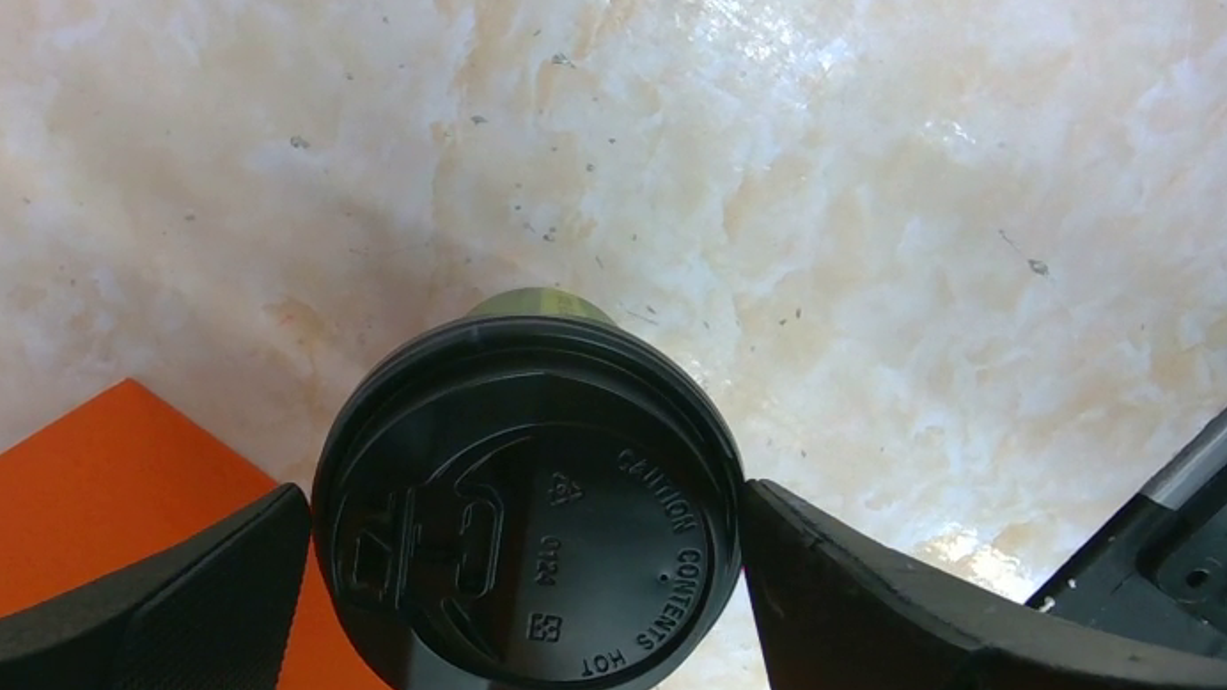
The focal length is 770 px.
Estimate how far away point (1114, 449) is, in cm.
26.1
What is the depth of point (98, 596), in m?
0.09
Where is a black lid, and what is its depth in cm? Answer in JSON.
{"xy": [529, 485], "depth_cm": 13.7}
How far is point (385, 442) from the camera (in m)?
0.14
